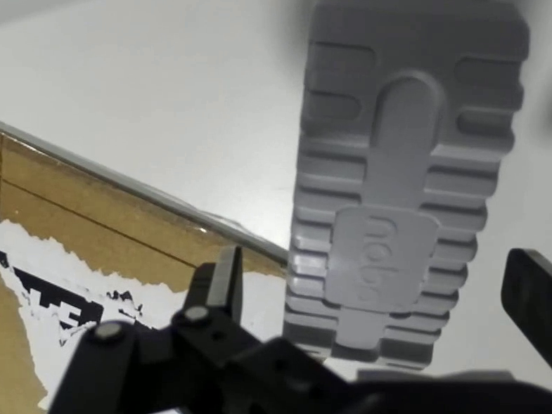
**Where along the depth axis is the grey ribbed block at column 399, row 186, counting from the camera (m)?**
approx. 0.136 meters

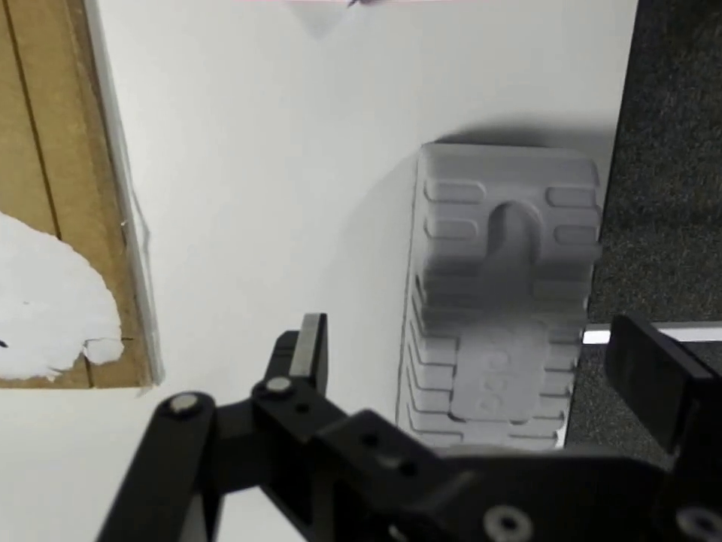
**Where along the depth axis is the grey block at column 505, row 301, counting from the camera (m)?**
approx. 0.161 meters

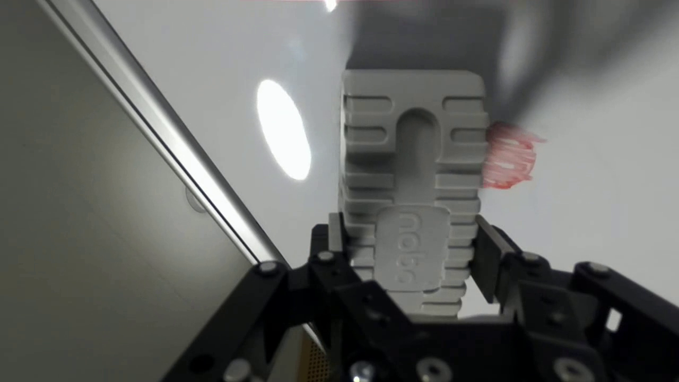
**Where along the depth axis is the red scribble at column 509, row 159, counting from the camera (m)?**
approx. 0.192 meters

